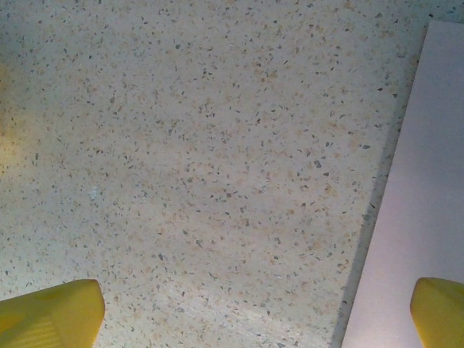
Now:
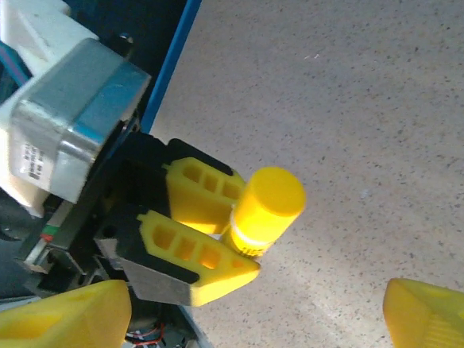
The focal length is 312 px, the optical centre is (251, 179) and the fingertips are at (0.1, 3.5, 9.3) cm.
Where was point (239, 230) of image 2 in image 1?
out of view
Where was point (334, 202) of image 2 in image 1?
[64, 213]
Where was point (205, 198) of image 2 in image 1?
out of view
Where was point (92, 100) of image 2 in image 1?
out of view
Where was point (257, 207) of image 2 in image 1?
out of view
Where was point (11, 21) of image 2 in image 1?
out of view
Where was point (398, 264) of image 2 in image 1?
[151, 272]
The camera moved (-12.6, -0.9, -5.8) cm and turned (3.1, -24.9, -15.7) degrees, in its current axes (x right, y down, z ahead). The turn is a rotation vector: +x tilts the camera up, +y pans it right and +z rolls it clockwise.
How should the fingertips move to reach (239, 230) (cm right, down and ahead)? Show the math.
Same point in image 1: out of view, so can't triangulate
Depth by eye ≈ 14.0 cm
Right of the camera = (x − centre x) × depth / focal length = (239 − 251) × 14.0 / 312 = -0.5 cm
Down from the camera = (y − centre y) × depth / focal length = (230 − 179) × 14.0 / 312 = 2.3 cm
Offset = (right, down, depth) − fingertips = (-0.5, 2.3, 14.0) − (0.1, 3.5, 9.3) = (-0.6, -1.2, 4.7) cm
Between the fingers? no
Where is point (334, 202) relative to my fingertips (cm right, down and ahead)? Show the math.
Same point in image 1: (64, 213)
Lens distortion: small
With the camera's turn undone = (64, 213) rotated by (-3.1, 24.9, 15.7) degrees = (212, 196)
Parallax in x = 212 − 334 = -122 px
Pixels from centre = 212 − 251 = -39 px
Depth = (focal length × move right − pixels from centre × move ahead) / parallax = (312 × (-12.6) − (-39) × (-5.8)) / (-122) = (-3931.2 − 226.2) / (-122) = -4157.4 / (-122) = 34.1 cm
Right of the camera = (x − centre x) × depth / focal length = (334 − 251) × 34.1 / 312 = 9.1 cm
Down from the camera = (y − centre y) × depth / focal length = (202 − 179) × 34.1 / 312 = 2.5 cm
Offset = (right, down, depth) − fingertips = (9.1, 2.5, 34.1) − (0.1, 3.5, 9.3) = (9.0, -1.0, 24.8) cm
Between the fingers? no
